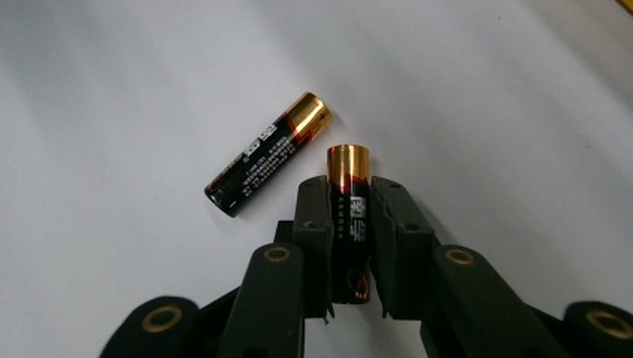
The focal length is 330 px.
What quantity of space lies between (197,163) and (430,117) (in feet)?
0.29

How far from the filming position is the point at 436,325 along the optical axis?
0.07 metres

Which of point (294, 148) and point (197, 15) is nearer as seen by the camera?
point (294, 148)

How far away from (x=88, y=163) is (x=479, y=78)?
0.505 feet

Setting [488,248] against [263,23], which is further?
[263,23]

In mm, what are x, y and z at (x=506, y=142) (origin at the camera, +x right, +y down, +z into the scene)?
(69, -13, 117)

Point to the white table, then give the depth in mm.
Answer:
[112,90], 131 mm

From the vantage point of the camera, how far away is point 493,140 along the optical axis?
11.7 cm

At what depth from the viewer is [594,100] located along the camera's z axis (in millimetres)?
119

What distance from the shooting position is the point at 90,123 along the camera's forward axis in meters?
0.13

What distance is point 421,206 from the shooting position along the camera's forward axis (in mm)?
113

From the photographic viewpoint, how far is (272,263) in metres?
0.06

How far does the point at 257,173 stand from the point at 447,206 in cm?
6.6

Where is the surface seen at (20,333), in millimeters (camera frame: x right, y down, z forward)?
(-101, 53, 110)

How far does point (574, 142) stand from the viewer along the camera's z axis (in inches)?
4.55

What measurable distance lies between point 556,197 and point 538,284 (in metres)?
0.03

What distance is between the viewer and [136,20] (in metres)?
0.14
